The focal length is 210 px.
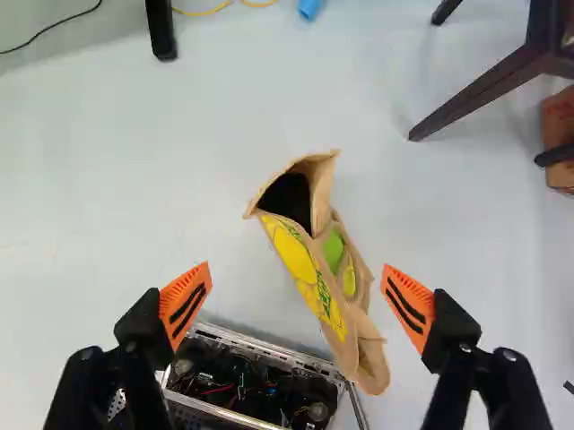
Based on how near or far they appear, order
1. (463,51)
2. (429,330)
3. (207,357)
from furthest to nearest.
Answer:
(463,51)
(207,357)
(429,330)

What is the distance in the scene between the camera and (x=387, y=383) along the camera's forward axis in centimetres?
41.6

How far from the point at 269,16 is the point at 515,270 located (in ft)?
3.792

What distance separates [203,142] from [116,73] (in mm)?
368

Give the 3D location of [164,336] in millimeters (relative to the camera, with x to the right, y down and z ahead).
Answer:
(-72, 62, 117)

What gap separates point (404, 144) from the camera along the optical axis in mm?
684

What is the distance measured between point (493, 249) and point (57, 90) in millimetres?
1544

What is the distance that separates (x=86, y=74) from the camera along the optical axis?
678 mm

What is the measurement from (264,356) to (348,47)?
98.4 centimetres

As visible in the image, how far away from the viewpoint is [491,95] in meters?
0.406

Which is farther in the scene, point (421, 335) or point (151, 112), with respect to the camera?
point (151, 112)

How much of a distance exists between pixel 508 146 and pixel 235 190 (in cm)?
90.6

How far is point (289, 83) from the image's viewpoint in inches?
26.62

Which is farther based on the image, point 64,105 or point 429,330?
point 64,105

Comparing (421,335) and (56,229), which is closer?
(421,335)

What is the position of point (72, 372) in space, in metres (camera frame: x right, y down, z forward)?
(-0.100, 0.067, 0.092)

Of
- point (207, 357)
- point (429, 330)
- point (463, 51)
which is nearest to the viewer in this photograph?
point (429, 330)

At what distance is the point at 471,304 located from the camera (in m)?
0.704

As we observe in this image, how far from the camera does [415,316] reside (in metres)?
0.130

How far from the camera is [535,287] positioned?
0.703 meters

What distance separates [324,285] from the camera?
486mm

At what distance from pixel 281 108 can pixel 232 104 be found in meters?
0.155

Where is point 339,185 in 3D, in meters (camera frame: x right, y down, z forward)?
(0.142, -0.122, 0.691)
